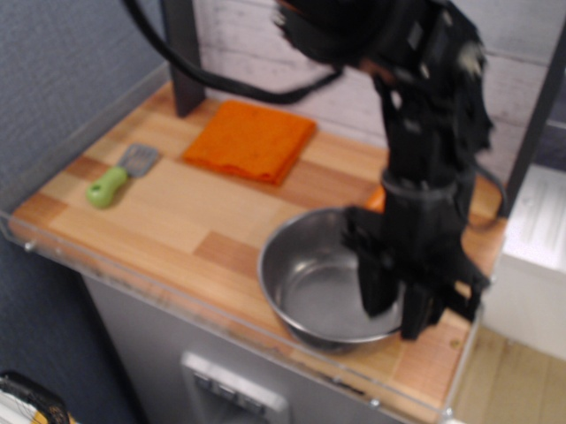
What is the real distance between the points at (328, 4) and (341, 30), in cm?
1.3
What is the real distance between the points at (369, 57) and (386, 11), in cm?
2.6
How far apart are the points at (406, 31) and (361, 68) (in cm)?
2.9
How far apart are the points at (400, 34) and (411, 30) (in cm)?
0.8
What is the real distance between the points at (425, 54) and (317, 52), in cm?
4.9
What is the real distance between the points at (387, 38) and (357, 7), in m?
0.030
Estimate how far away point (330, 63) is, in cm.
19.5
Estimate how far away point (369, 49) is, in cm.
18.8
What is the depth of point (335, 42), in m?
0.186
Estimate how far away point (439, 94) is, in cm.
24.1
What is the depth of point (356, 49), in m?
0.187
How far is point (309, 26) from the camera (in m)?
0.189
